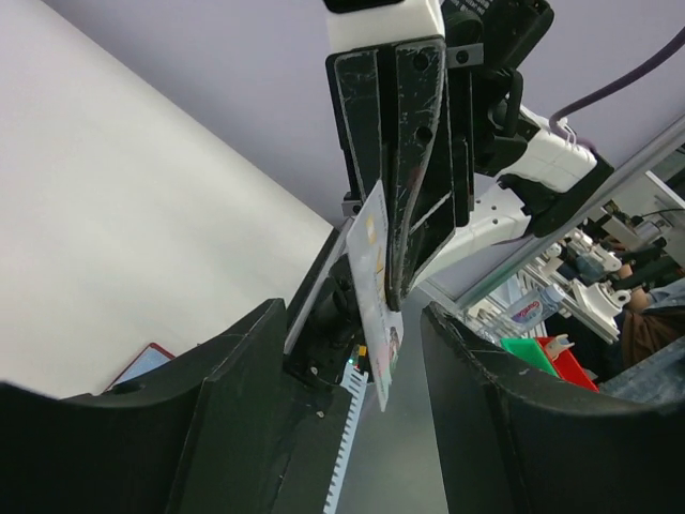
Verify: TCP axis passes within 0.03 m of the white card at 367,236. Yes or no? yes
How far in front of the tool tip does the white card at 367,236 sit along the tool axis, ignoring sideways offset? 26 mm
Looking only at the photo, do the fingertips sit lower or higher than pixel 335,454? higher
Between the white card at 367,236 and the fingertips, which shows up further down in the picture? the fingertips
